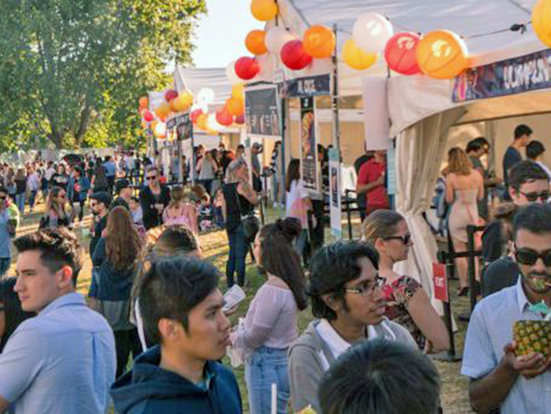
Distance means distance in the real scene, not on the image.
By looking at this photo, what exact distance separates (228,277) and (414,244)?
373cm

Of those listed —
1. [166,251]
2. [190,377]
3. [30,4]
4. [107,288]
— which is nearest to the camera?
[190,377]

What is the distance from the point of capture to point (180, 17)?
2340 inches

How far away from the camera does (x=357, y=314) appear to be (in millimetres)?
3425

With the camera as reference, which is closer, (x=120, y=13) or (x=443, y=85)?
(x=443, y=85)

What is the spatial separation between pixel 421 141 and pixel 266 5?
14.3 feet

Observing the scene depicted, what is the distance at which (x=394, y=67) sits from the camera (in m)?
9.49

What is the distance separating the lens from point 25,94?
5257 cm

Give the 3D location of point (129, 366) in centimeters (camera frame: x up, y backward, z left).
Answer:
(-150, -882, 138)

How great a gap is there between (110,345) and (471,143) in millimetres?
9972

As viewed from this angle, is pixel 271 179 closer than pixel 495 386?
No

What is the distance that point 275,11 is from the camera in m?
13.7

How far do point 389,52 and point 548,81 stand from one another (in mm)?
2367

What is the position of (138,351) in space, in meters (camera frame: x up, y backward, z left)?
(-1.18, -7.68, 1.13)

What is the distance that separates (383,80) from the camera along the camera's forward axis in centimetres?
1029

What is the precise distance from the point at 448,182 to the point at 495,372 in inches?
318

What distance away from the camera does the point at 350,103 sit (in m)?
16.7

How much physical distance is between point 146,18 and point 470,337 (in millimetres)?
53362

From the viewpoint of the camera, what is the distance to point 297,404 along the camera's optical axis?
131 inches

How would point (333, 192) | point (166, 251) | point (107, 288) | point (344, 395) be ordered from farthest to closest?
1. point (333, 192)
2. point (107, 288)
3. point (166, 251)
4. point (344, 395)

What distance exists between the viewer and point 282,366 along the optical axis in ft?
18.1

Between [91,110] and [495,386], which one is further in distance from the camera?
[91,110]

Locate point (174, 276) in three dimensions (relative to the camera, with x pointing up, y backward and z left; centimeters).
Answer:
(-21, -291, 31)
